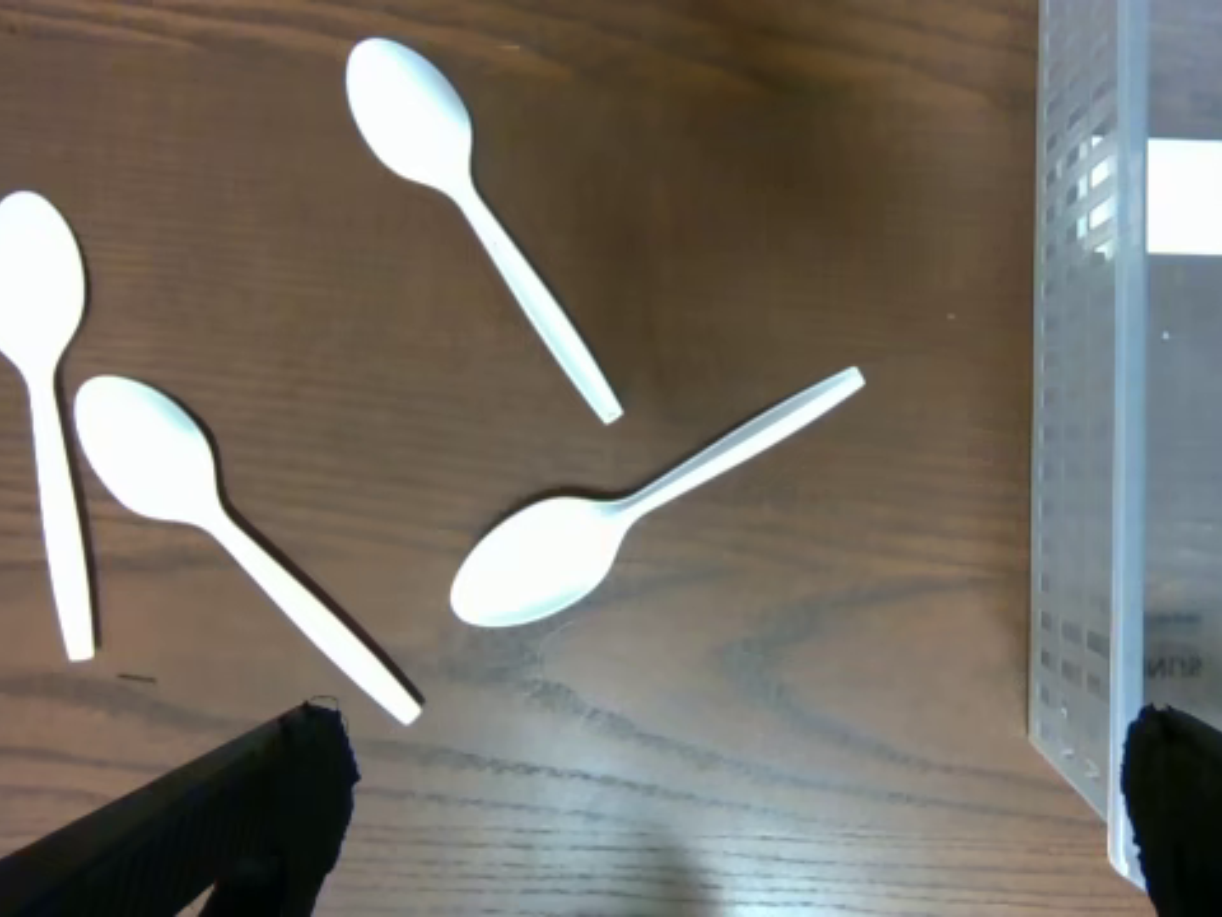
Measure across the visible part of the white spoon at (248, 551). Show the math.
Physical size ≈ 16.9 cm
Edges: (82, 385), (413, 717)
Apparent size = √((413 - 82)² + (717 - 385)²) = 469 px
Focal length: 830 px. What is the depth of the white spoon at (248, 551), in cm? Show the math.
Distance from the camera = focal length · physical size / apparent size = 830 · 16.9 / 469 = 29.9 cm
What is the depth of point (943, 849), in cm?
31.0
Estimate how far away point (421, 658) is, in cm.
30.0
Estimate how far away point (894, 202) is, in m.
0.32
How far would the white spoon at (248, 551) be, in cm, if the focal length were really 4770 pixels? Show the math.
Distance from the camera = focal length · physical size / apparent size = 4770 · 16.9 / 469 = 171.9 cm
